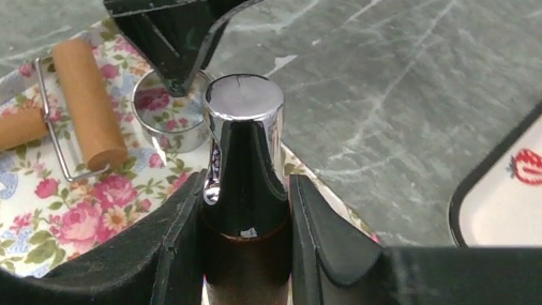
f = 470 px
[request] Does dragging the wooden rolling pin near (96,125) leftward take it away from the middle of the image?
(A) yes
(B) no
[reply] A
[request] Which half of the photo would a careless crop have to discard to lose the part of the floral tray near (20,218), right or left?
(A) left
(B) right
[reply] A
